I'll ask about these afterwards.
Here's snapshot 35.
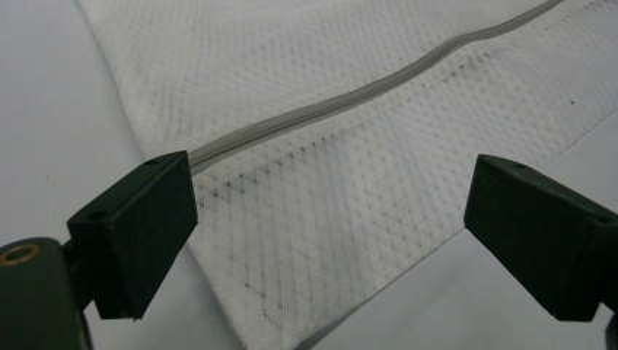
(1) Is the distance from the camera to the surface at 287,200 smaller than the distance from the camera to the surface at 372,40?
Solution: Yes.
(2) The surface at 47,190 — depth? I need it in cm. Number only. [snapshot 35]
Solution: 14
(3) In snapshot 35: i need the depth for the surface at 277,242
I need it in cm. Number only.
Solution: 14
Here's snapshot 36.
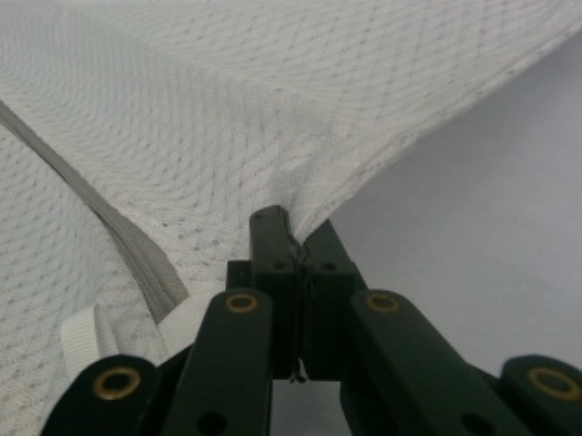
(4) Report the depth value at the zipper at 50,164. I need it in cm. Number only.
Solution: 18
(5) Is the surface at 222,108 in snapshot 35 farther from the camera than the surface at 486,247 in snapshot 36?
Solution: Yes.
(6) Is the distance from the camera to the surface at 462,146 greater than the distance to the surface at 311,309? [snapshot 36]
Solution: Yes.
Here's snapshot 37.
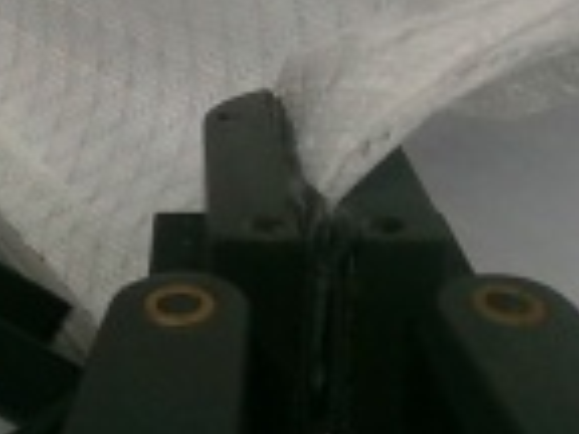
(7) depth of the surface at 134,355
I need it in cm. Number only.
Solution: 6
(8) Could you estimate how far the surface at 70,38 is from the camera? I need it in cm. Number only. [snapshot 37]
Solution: 16
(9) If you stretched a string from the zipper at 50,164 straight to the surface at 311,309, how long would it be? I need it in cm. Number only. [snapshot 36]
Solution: 17
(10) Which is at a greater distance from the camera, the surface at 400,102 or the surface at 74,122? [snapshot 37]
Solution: surface at 74,122
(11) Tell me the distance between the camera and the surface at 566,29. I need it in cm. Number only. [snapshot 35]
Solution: 23
